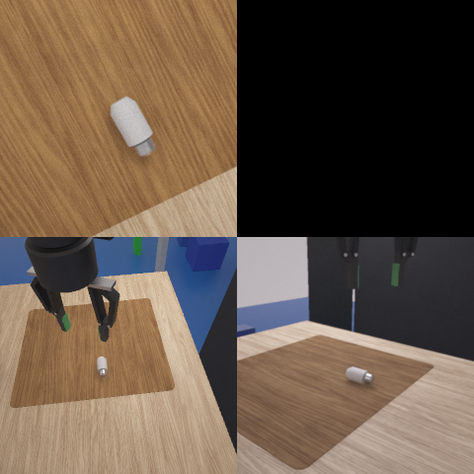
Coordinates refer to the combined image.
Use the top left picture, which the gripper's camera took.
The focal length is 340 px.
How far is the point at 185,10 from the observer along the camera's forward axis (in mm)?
284

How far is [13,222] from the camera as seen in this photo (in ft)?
1.035

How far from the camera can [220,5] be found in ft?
0.925

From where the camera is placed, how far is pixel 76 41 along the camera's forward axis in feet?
0.953

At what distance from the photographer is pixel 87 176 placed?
12.07 inches

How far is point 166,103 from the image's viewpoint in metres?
0.295

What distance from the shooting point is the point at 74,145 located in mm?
303

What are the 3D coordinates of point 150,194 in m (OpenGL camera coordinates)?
(0.029, -0.069, -0.307)

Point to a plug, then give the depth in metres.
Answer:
(133, 126), 0.275 metres

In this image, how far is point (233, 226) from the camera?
12.18 inches
